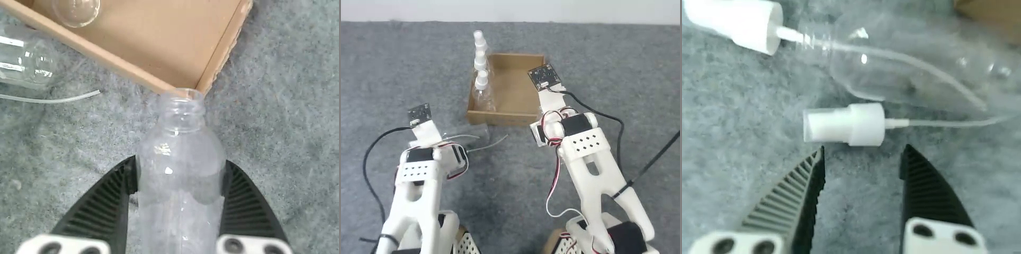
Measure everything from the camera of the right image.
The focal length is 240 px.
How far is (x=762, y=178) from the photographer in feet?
0.46

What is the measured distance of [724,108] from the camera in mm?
129

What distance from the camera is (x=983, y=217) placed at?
0.517ft

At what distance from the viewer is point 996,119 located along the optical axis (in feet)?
0.45

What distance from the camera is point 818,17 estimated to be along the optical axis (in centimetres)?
11.9

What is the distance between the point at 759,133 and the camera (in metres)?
0.13

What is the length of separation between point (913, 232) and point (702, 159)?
0.12 meters

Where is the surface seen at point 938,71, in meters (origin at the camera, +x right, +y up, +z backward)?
(0.047, 0.030, -0.129)

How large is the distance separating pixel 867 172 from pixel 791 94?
2.49 inches

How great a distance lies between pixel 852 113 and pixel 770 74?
0.05 metres

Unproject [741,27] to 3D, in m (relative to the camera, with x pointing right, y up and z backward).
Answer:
(-0.049, 0.046, -0.109)

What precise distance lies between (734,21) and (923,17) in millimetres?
90

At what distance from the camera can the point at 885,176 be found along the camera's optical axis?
14.5cm

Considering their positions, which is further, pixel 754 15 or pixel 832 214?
pixel 832 214

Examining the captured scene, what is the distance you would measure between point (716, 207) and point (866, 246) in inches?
3.84

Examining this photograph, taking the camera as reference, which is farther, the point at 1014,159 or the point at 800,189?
the point at 1014,159

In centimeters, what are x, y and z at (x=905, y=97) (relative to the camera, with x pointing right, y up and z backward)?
(3.1, 1.7, -13.2)

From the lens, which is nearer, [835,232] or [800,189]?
[800,189]

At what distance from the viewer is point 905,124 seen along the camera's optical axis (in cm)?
13.3

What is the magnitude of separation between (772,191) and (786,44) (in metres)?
0.07

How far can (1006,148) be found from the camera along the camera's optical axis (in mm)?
144
